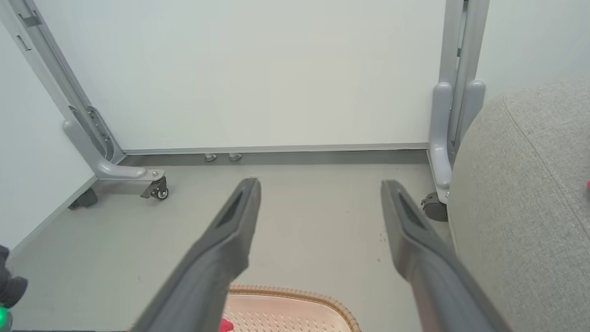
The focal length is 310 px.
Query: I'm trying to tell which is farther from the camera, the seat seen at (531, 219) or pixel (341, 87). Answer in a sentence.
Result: Measured from the camera, the farther of the seat seen at (531, 219) and pixel (341, 87) is pixel (341, 87).
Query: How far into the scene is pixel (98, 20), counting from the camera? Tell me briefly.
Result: Along the camera's viewing axis, pixel (98, 20) is 73.6cm out.
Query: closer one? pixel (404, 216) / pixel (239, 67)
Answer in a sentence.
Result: Looking at pixel (404, 216) and pixel (239, 67), the camera sits closer to pixel (404, 216).
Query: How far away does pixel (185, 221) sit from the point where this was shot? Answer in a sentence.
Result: Relative to the camera, pixel (185, 221) sits at a depth of 79.5cm.
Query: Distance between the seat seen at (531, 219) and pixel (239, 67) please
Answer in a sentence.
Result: The Euclidean distance from the seat seen at (531, 219) to pixel (239, 67) measures 65.4cm.
